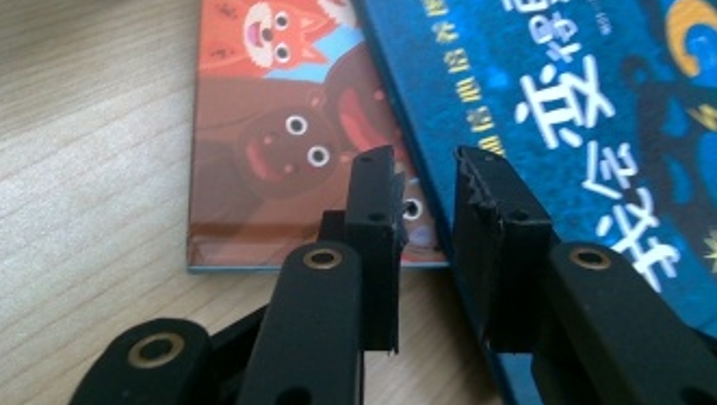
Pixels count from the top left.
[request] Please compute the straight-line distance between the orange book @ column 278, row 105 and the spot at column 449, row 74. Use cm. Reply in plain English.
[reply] From the orange book @ column 278, row 105 to the spot at column 449, row 74 it is 5.0 centimetres.
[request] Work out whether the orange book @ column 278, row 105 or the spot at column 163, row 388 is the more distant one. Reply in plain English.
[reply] Out of the orange book @ column 278, row 105 and the spot at column 163, row 388, the one further from the camera is the orange book @ column 278, row 105.
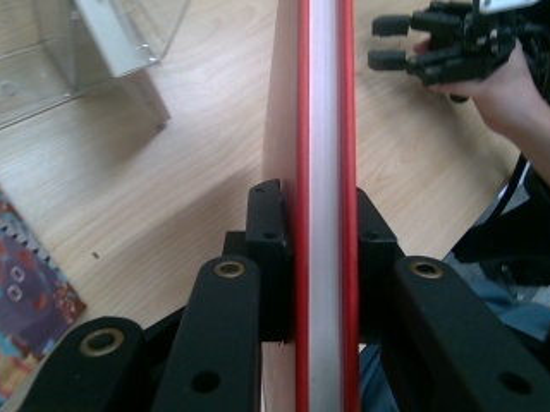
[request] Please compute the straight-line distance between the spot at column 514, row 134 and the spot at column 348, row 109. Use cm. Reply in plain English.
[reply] From the spot at column 514, row 134 to the spot at column 348, row 109 it is 43.6 centimetres.
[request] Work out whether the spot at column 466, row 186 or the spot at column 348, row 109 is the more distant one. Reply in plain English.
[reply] Out of the spot at column 466, row 186 and the spot at column 348, row 109, the one further from the camera is the spot at column 466, row 186.
